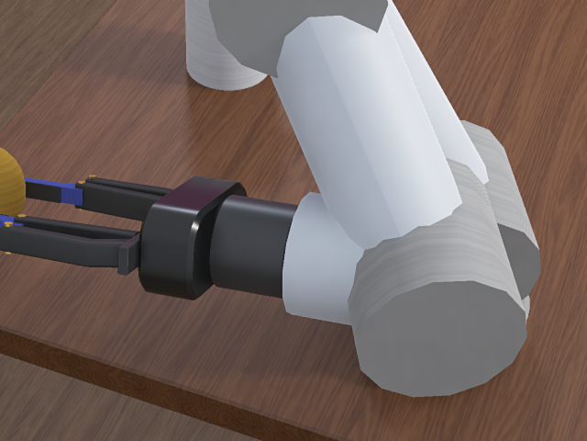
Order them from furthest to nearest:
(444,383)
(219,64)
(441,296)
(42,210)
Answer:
(219,64)
(42,210)
(444,383)
(441,296)

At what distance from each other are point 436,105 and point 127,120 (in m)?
0.37

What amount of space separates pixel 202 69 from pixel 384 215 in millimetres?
441

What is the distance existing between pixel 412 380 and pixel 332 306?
2.26 inches

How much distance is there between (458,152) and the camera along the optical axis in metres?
0.75

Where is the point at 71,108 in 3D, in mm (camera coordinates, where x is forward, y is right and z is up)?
(1044, -180, 90)

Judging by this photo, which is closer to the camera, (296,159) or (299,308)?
(299,308)

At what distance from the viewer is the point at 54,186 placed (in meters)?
0.78

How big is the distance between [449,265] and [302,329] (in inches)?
10.05

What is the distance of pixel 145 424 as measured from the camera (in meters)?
1.58

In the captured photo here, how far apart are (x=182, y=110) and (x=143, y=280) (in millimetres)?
373

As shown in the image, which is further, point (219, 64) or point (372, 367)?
point (219, 64)

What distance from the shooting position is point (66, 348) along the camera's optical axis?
85.7 cm

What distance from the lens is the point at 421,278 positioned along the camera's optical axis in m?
0.63

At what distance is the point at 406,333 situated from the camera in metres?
0.65

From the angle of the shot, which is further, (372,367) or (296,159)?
(296,159)

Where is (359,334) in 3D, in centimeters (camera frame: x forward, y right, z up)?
(65.1, 3.3, -5.8)

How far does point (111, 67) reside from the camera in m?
1.09

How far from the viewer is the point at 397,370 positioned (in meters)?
0.67

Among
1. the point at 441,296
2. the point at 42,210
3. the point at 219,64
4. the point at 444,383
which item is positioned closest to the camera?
the point at 441,296

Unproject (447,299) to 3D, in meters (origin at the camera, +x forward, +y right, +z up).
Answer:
(0.638, 0.076, -0.039)

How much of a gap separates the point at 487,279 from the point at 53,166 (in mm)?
456

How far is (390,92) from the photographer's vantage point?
0.66 m
